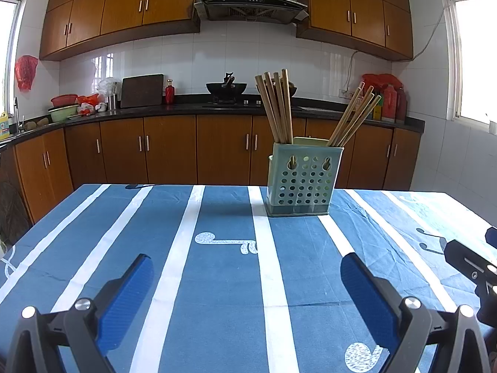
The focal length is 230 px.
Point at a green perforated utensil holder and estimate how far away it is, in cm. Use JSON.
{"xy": [303, 168], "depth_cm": 40.4}
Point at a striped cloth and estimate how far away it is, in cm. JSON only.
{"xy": [247, 328], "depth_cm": 21.3}
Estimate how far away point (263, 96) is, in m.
0.326
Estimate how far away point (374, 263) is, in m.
0.310
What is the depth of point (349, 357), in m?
0.172
